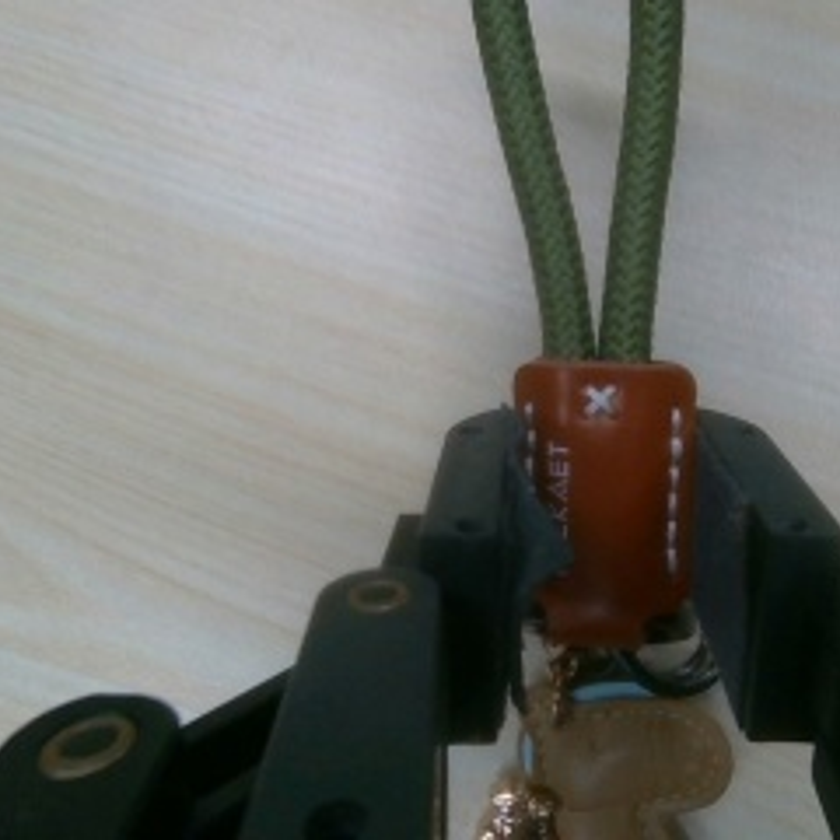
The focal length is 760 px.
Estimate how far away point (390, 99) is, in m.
0.14
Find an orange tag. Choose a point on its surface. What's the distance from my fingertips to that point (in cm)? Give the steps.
Where the fingertips would meet: pixel (590, 464), depth ≈ 11.2 cm
Orange tag: pixel (607, 411), depth ≈ 8.2 cm
Forward = object depth − fingertip depth = 8.2 − 11.2 = -3.0 cm
Right of the fingertips ≈ -0.1 cm
Down from the fingertips ≈ -0.7 cm
Straight-line distance = √(forward² + right² + down²) = √((-3.0)² + (-0.1)² + (-0.7)²) = 3.1 cm
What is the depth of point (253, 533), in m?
0.14
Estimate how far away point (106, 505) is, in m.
0.15
